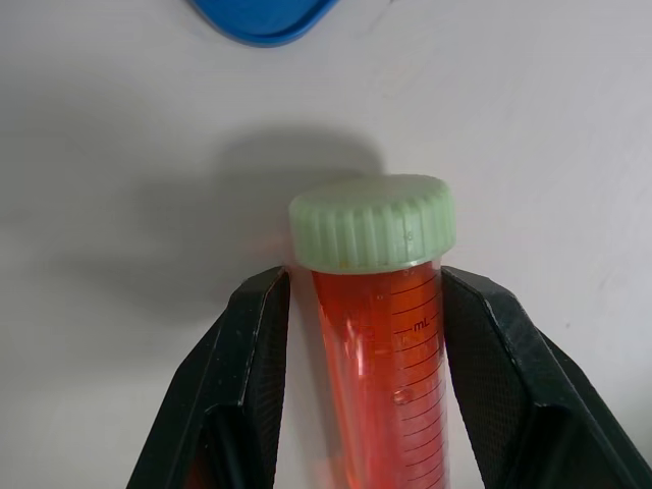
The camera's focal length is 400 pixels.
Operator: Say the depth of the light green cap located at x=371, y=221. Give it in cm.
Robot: The light green cap located at x=371, y=221 sits about 8.0 cm away.
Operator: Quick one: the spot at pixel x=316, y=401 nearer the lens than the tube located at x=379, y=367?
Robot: No.
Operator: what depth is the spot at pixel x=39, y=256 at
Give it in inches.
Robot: Roughly 3.6 in from the viewpoint.
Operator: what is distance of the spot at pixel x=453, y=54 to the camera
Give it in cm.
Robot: Roughly 9.8 cm from the viewpoint.
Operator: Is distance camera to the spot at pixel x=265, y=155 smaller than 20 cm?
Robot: Yes.
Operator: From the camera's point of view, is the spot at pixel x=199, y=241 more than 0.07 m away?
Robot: Yes.
